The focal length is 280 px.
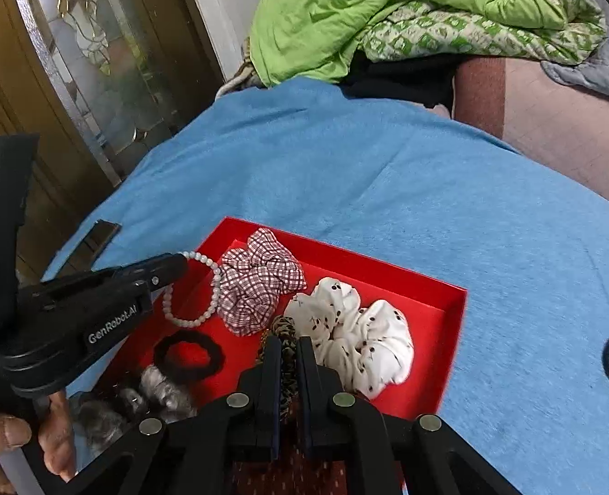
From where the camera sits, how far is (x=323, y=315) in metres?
0.184

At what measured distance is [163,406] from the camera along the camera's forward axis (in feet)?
0.468

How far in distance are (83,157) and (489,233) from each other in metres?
0.972

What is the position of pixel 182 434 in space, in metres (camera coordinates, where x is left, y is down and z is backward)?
(0.033, 0.051, -0.059)

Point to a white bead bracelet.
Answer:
(201, 289)

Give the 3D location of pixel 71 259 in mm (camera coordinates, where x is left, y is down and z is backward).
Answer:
(367, 10, -330)

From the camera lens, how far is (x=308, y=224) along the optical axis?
0.298 meters

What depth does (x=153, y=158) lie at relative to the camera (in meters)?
0.497

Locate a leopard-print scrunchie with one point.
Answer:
(285, 330)

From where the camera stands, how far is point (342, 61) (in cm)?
51.1

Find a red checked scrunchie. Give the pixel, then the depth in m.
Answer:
(259, 283), 0.216 m

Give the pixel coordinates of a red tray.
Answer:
(385, 262)

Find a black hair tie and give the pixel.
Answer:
(189,355)

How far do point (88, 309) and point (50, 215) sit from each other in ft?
2.693

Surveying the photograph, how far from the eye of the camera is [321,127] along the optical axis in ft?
1.441

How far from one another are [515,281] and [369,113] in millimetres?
367

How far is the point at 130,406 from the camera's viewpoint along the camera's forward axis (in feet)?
0.459

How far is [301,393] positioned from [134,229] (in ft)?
1.217

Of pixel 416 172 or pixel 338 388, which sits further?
pixel 416 172

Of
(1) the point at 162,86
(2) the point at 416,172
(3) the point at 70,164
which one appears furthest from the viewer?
(1) the point at 162,86

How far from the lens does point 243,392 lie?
0.076m

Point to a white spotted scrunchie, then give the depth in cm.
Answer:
(361,335), 18.2 cm

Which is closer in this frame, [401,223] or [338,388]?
[338,388]
